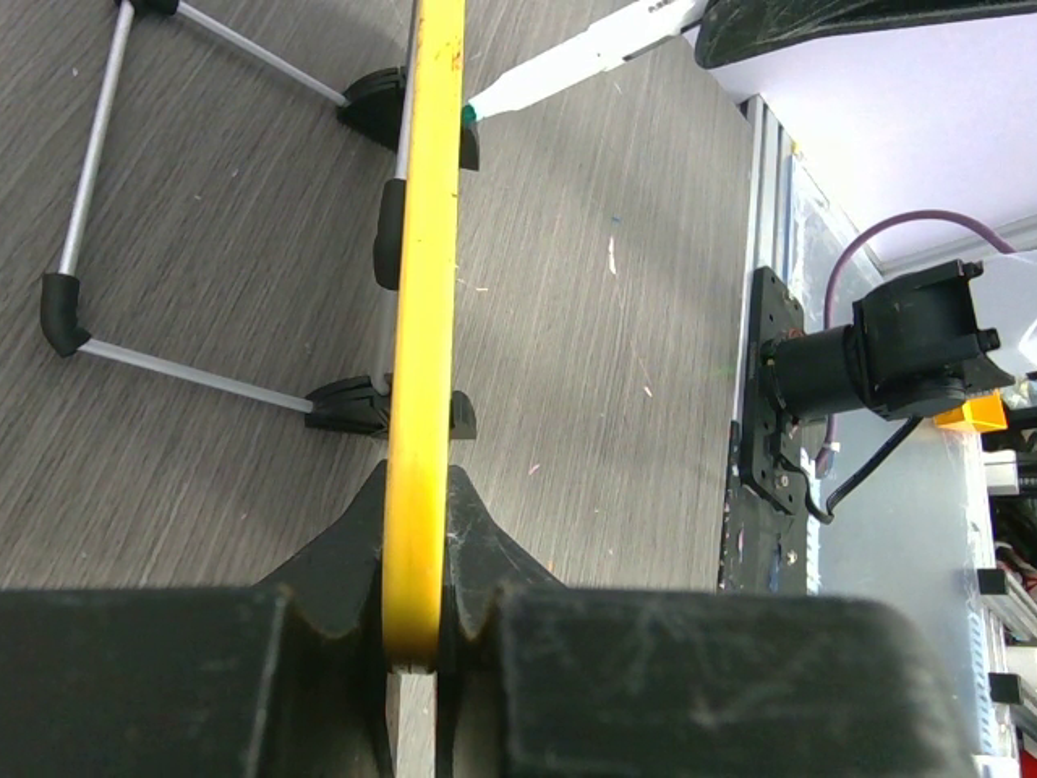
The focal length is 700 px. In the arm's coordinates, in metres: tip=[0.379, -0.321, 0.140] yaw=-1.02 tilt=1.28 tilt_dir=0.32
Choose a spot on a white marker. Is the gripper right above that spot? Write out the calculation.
White marker: pixel (624, 33)
Going straight down, the gripper lands at: (204, 536)
Offset right in the image ≈ 0.011 m
Offset up in the image ≈ 0.083 m
Image right, in the arm's axes = (cos(yaw), sin(yaw)) = (cos(-1.02), sin(-1.02)) = (0.523, -0.852)
Image up, in the arm's axes = (-sin(yaw), cos(yaw)) = (0.852, 0.523)
Move = offset right × image right + offset up × image up = 0.011 × (0.523, -0.852) + 0.083 × (0.852, 0.523) = (0.076, 0.034) m
New position = tip + move = (0.379, -0.321) + (0.076, 0.034) = (0.455, -0.287) m
Length of the move = √(0.076² + 0.034²) = 0.083 m
Lined up (within 0.02 m)? 0.083 ≥ 0.02, so no
